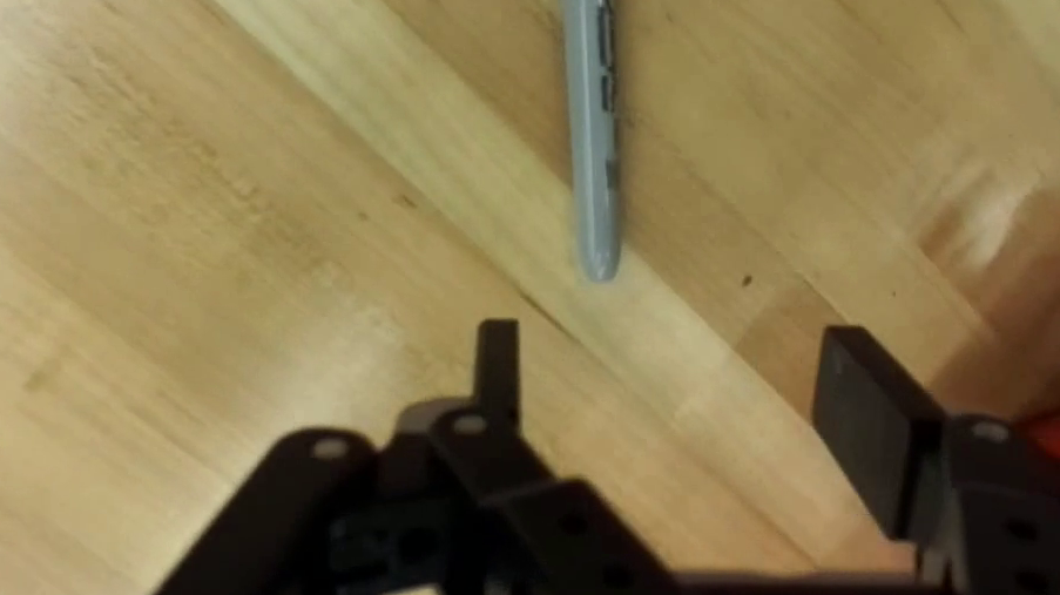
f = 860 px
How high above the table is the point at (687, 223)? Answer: 0.0 cm.
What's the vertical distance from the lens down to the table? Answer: 21.6 cm.
